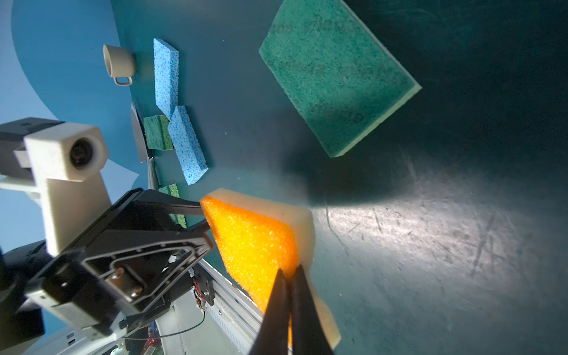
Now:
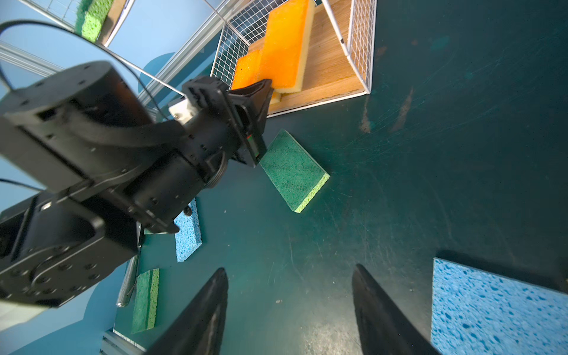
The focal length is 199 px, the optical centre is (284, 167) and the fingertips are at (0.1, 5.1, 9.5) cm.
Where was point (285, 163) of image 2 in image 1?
[314, 60]
